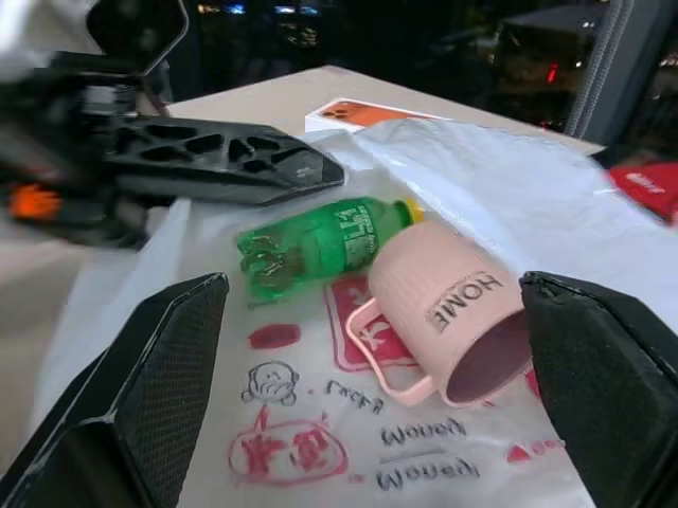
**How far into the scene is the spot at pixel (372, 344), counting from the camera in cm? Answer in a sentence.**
From the look of it, the spot at pixel (372, 344) is 23.6 centimetres from the camera.

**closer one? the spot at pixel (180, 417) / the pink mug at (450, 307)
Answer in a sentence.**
Between the spot at pixel (180, 417) and the pink mug at (450, 307), the one that comes first in depth is the spot at pixel (180, 417).

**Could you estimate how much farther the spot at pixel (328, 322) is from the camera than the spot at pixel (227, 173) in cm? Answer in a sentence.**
The spot at pixel (328, 322) is farther from the camera than the spot at pixel (227, 173) by 11.9 centimetres.

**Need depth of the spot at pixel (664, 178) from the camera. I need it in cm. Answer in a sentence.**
The spot at pixel (664, 178) has a depth from the camera of 43.4 centimetres.

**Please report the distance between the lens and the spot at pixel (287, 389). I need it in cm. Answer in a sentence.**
Relative to the camera, the spot at pixel (287, 389) sits at a depth of 22.3 centimetres.

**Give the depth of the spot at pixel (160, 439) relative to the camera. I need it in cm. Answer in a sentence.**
The spot at pixel (160, 439) sits 6.5 centimetres from the camera.

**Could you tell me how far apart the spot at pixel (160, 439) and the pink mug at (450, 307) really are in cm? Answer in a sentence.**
The distance separating the spot at pixel (160, 439) and the pink mug at (450, 307) is roughly 14.1 centimetres.

